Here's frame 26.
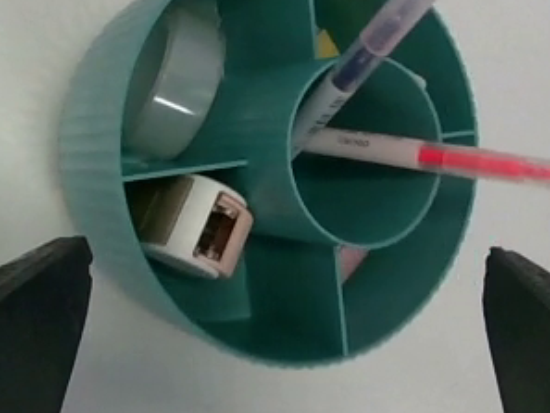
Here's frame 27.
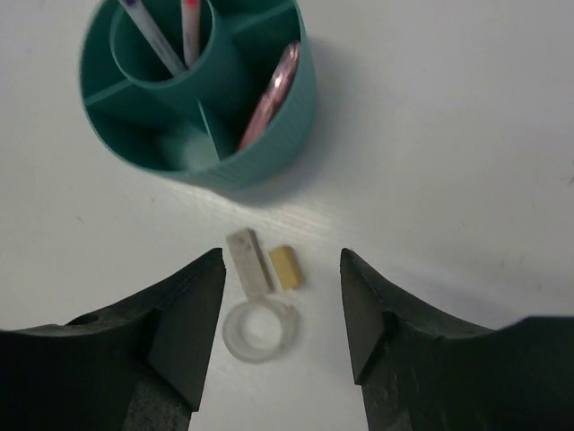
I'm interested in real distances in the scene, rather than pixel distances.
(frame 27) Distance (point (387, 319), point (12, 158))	409 mm
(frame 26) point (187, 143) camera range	255 mm
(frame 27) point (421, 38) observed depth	279 mm
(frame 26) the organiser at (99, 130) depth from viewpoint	236 mm
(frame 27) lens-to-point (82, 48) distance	225 mm
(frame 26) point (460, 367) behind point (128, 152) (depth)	167 mm
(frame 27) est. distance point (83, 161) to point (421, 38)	317 mm
